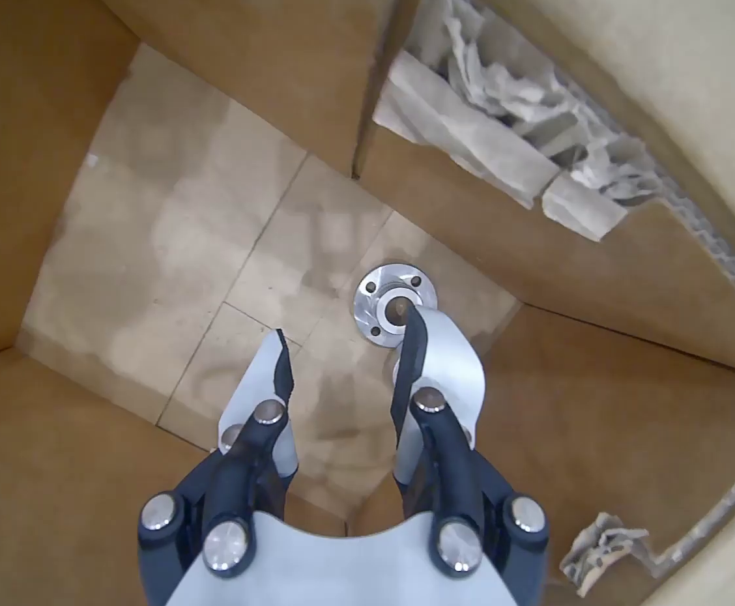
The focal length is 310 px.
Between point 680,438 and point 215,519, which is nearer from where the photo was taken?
point 215,519

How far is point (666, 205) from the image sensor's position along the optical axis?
0.224ft

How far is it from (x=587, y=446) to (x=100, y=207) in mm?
304

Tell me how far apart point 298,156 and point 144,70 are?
105 mm

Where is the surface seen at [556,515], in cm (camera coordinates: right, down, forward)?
(8.1, 9.2, 13.0)

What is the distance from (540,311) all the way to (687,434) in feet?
0.367

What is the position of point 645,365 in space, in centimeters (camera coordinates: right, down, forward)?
(12.1, 2.8, 13.5)

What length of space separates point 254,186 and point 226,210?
0.024 metres

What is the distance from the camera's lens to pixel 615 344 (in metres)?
0.154

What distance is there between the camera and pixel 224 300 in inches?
8.40

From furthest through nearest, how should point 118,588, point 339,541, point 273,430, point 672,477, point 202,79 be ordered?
point 202,79
point 118,588
point 672,477
point 273,430
point 339,541

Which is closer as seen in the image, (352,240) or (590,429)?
(590,429)

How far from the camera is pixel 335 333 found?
22.4 cm

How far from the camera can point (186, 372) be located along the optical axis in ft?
0.724

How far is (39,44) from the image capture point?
11.8cm

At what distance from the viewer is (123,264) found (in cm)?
20.3

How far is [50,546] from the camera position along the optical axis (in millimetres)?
126

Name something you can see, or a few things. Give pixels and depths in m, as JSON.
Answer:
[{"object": "round metal flange", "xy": [378, 297], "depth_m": 0.216}, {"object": "cardboard box", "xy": [47, 428], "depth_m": 0.174}]
